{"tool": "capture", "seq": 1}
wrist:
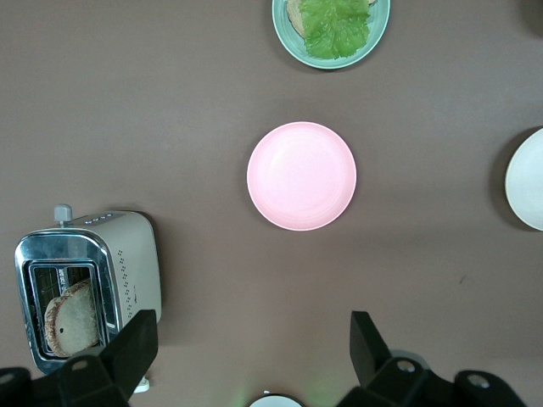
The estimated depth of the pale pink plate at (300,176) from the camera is sixty-two centimetres.
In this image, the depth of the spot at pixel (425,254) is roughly sixty-three centimetres.
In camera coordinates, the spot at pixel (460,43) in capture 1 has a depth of fifty-eight centimetres.
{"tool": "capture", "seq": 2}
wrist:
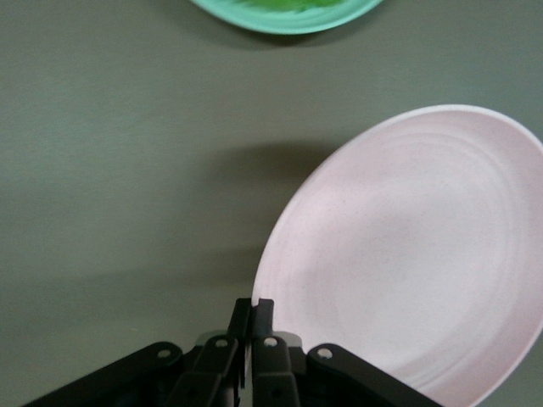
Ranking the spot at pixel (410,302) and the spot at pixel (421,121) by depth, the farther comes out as the spot at pixel (410,302).
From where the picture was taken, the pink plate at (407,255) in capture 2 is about nineteen centimetres away.
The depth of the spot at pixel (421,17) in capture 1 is fifty-seven centimetres.
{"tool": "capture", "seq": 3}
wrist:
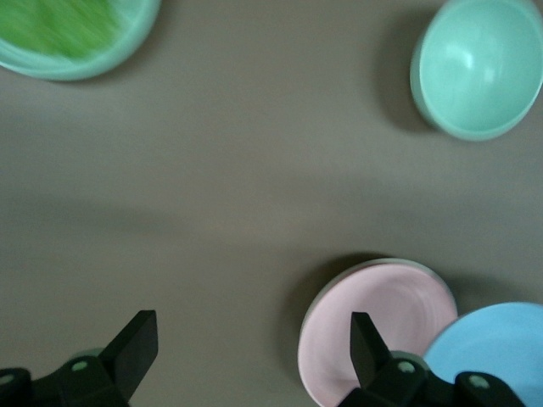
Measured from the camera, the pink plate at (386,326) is thirty-eight centimetres away.
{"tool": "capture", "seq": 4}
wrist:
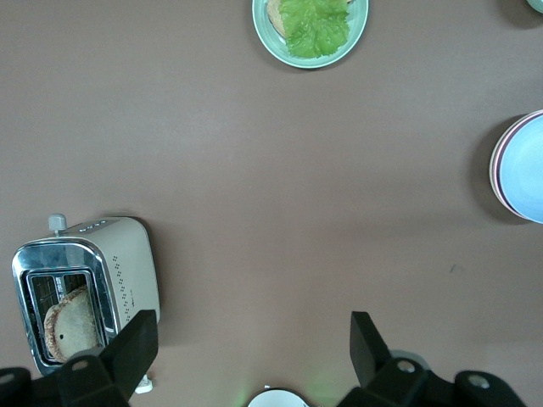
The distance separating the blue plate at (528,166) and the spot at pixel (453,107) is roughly seventeen centimetres.
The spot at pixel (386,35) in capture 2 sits twenty-five centimetres from the camera.
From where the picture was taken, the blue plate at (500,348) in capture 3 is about thirty-five centimetres away.
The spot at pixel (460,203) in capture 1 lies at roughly sixty-two centimetres from the camera.
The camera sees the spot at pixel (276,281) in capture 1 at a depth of sixty-six centimetres.
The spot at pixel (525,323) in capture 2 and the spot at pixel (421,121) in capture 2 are fourteen centimetres apart.
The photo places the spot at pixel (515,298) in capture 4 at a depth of sixty-six centimetres.
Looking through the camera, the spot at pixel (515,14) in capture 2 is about twenty-six centimetres away.
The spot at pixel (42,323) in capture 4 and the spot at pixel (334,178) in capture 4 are fifty-six centimetres apart.
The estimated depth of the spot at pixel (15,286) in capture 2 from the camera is twenty-three centimetres.
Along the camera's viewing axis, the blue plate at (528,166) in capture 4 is fifty-eight centimetres out.
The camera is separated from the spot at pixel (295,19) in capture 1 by fifty-seven centimetres.
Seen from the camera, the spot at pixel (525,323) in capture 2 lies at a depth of nineteen centimetres.
